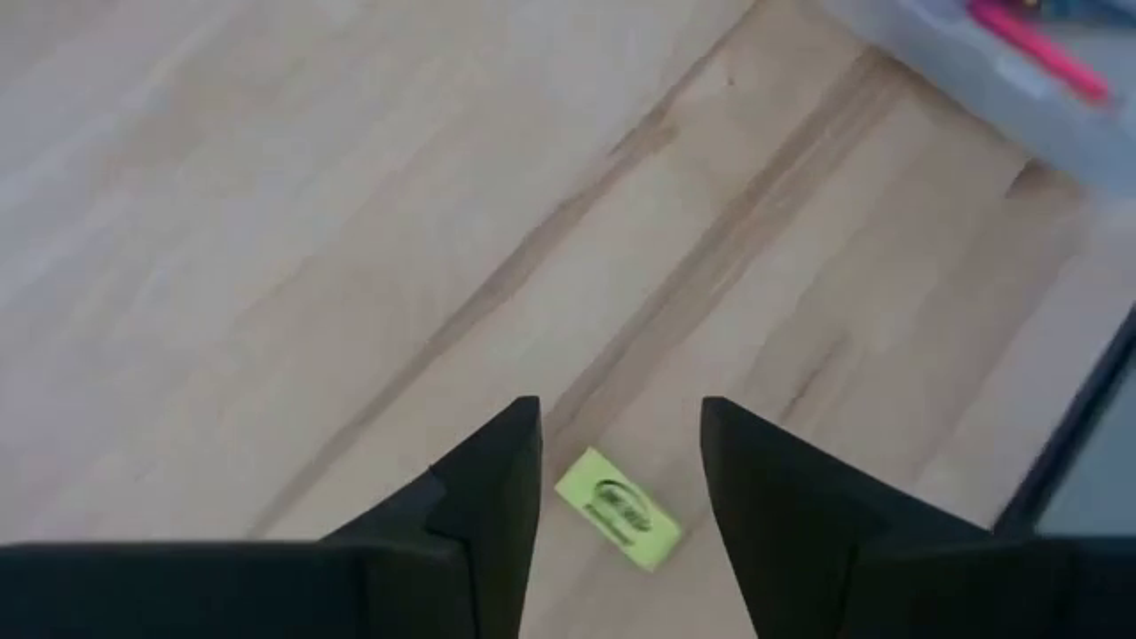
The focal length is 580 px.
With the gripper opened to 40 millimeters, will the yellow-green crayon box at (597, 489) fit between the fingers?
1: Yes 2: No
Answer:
1
